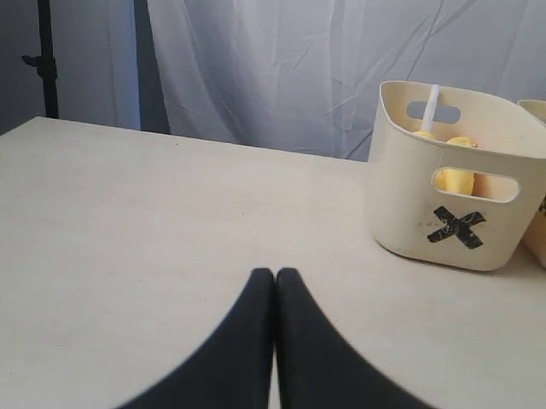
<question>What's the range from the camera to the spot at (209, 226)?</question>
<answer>48.5 cm</answer>
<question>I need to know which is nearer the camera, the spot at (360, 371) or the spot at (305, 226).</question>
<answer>the spot at (360, 371)</answer>
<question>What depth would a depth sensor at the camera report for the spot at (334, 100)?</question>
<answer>80.6 cm</answer>
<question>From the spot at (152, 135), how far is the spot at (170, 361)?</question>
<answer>44.4 cm</answer>
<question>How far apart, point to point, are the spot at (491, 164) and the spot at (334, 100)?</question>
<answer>44.6 cm</answer>
